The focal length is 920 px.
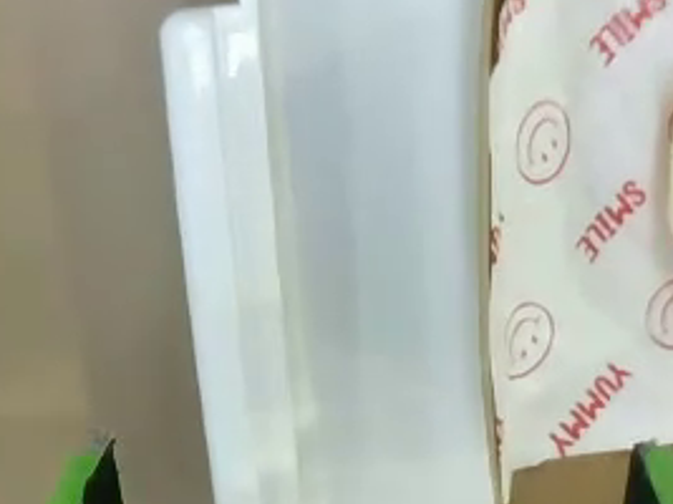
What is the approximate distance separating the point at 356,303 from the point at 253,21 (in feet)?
0.235

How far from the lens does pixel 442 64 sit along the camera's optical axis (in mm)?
194

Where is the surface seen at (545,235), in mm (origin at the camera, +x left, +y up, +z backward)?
(-46, 3, -199)

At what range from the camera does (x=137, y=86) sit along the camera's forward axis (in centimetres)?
19.7

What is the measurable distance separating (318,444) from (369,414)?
14 mm

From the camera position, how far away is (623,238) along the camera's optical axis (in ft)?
0.676

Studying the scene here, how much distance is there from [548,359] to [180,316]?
0.087 metres

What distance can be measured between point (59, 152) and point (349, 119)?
0.217ft

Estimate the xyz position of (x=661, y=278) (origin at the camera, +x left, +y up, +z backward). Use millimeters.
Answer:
(-78, -7, -209)

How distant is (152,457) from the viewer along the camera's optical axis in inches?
8.90

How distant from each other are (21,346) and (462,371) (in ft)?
0.353

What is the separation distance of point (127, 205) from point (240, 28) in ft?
0.185

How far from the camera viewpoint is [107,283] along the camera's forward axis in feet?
0.693

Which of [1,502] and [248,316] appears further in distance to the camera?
[1,502]

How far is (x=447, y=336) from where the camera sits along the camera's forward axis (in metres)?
0.213

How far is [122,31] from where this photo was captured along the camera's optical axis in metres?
0.193

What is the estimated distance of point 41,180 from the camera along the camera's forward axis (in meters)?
0.203

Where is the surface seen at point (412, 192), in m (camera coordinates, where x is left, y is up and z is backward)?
(-0.017, 0.013, -0.202)

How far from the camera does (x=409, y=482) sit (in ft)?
0.739
